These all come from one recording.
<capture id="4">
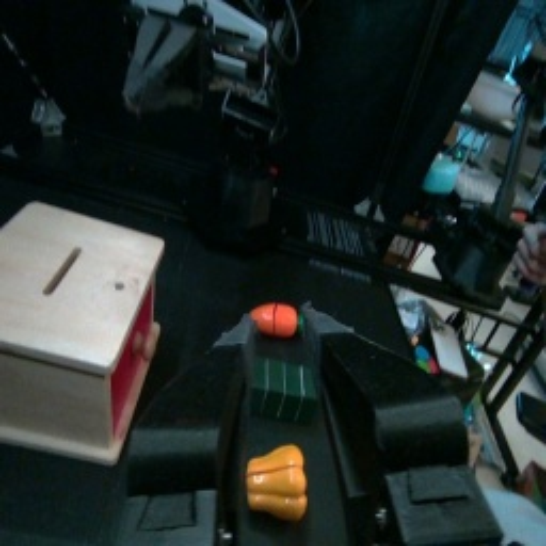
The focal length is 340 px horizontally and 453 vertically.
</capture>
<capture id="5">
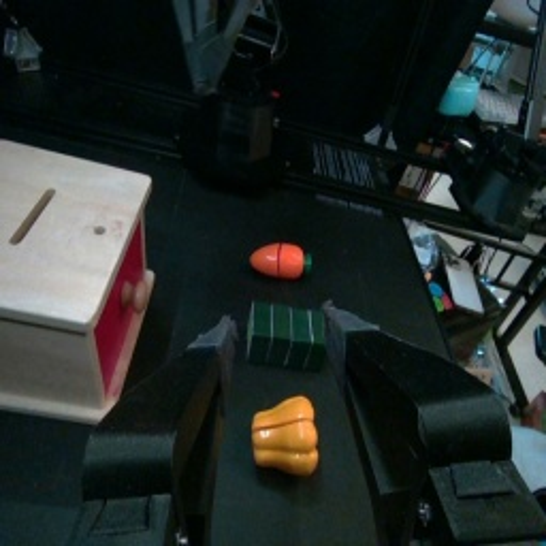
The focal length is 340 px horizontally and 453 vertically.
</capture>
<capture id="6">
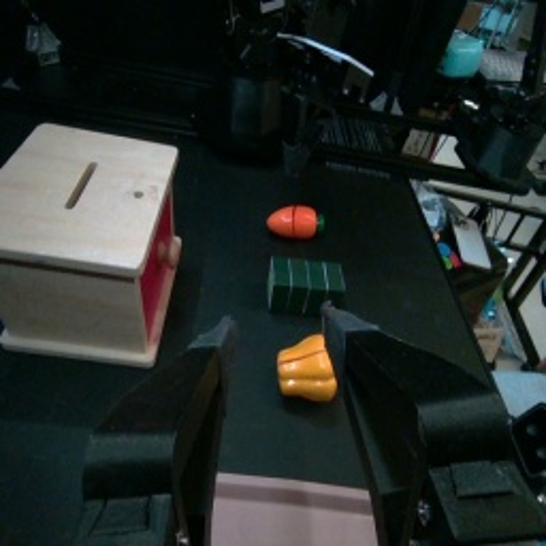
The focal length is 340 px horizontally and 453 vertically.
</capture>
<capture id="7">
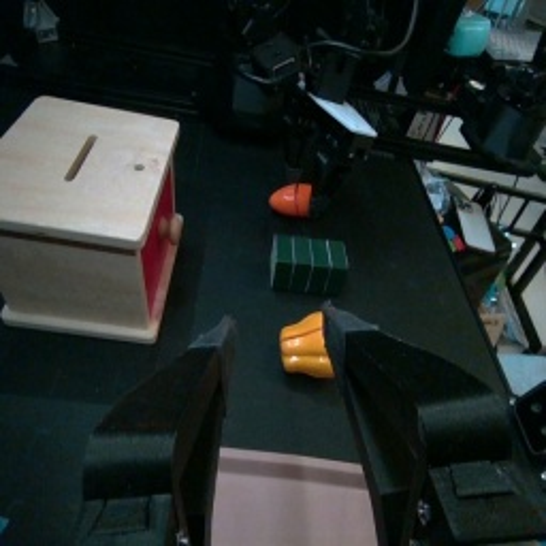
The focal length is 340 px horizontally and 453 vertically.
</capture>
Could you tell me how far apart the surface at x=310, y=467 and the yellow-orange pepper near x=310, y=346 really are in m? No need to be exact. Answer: From the surface at x=310, y=467 to the yellow-orange pepper near x=310, y=346 it is 0.08 m.
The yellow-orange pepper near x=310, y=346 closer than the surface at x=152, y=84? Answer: Yes
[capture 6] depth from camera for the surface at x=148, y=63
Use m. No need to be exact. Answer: The surface at x=148, y=63 lies at roughly 0.68 m from the camera.
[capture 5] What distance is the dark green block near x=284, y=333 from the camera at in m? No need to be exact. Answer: The depth of the dark green block near x=284, y=333 is 0.34 m.
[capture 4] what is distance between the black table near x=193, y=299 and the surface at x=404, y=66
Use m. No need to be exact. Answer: The 3D distance between the black table near x=193, y=299 and the surface at x=404, y=66 comes to 0.53 m.
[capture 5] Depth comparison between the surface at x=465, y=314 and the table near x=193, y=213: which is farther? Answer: Of the pair the surface at x=465, y=314 and the table near x=193, y=213, the one farther out is the surface at x=465, y=314.
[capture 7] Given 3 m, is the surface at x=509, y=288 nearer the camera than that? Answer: Yes
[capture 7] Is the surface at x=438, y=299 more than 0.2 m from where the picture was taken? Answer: Yes
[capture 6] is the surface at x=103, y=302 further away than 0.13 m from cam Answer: Yes
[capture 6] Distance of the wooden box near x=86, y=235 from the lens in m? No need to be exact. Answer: Along the camera's viewing axis, the wooden box near x=86, y=235 is 0.27 m out.
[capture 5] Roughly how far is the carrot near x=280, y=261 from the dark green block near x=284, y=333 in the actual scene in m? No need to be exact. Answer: The distance separating the carrot near x=280, y=261 and the dark green block near x=284, y=333 is roughly 0.10 m.
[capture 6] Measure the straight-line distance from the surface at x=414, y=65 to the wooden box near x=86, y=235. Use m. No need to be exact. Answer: The real-world distance between the surface at x=414, y=65 and the wooden box near x=86, y=235 is approximately 0.69 m.
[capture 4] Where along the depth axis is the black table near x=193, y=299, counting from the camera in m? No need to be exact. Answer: The camera sees the black table near x=193, y=299 at a depth of 0.48 m.
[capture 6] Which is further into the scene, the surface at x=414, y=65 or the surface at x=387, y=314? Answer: Between the surface at x=414, y=65 and the surface at x=387, y=314, the one lying at greater depth is the surface at x=414, y=65.
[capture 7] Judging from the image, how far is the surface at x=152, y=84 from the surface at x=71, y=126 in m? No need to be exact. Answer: distance from the surface at x=152, y=84 to the surface at x=71, y=126 is roughly 0.32 m
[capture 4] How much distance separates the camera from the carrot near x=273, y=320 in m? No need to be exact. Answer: The estimated depth of the carrot near x=273, y=320 from the camera is 0.46 m.
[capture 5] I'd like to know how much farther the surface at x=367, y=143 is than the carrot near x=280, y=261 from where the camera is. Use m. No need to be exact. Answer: Behind the carrot near x=280, y=261, at a greater camera distance, sits the surface at x=367, y=143, by 0.28 m.
